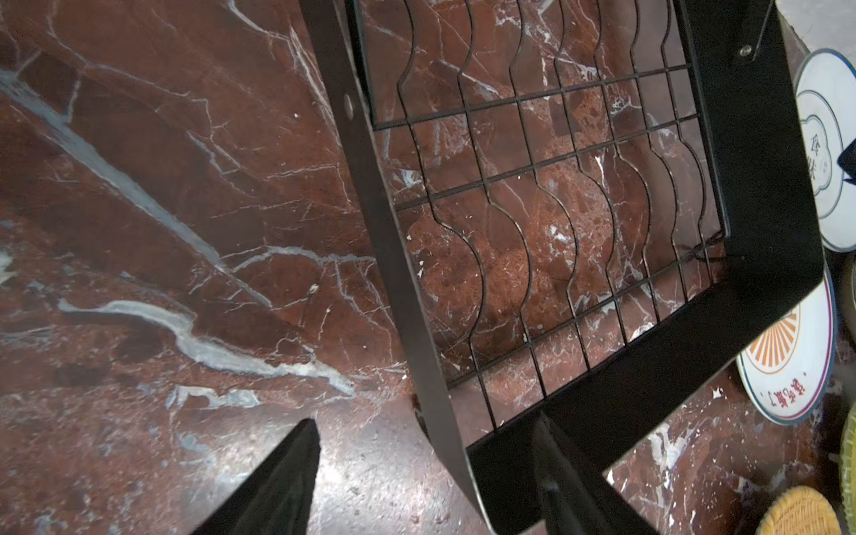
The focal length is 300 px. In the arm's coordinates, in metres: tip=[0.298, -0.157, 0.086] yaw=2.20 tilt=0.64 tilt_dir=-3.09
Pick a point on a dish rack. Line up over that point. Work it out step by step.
Dish rack: at (575, 104)
Where the gripper would land: (374, 372)
Offset right in the picture ≈ 0.146 m
Offset up in the picture ≈ 0.170 m
Picture right, in the arm's axes = (cos(yaw), sin(yaw)) = (cos(2.20), sin(2.20)) = (-0.589, 0.808)
Picture up, in the arm's axes = (-sin(yaw), cos(yaw)) = (-0.808, -0.589)
Move = offset right · picture right + offset up · picture up = 0.146 · (-0.589, 0.808) + 0.170 · (-0.808, -0.589) = (-0.223, 0.018) m
Goal = tip + move = (0.298, -0.157) + (-0.223, 0.018) = (0.075, -0.139) m
Length of the move = √((-0.223)² + 0.018²) = 0.224 m
Lined up already (within 0.02 m)? 0.224 ≥ 0.02, so no
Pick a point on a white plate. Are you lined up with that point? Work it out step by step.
White plate: at (774, 374)
Where the gripper would land: (374, 372)
Offset right in the picture ≈ 0.392 m
Offset up in the picture ≈ -0.036 m
Picture right, in the arm's axes = (cos(yaw), sin(yaw)) = (cos(2.20), sin(2.20)) = (-0.589, 0.808)
Picture up, in the arm's axes = (-sin(yaw), cos(yaw)) = (-0.808, -0.589)
Move = offset right · picture right + offset up · picture up = 0.392 · (-0.589, 0.808) + (-0.036) · (-0.808, -0.589) = (-0.202, 0.338) m
Goal = tip + move = (0.298, -0.157) + (-0.202, 0.338) = (0.096, 0.181) m
Length of the move = √((-0.202)² + 0.338²) = 0.394 m
Lined up (within 0.02 m)? 0.394 ≥ 0.02, so no
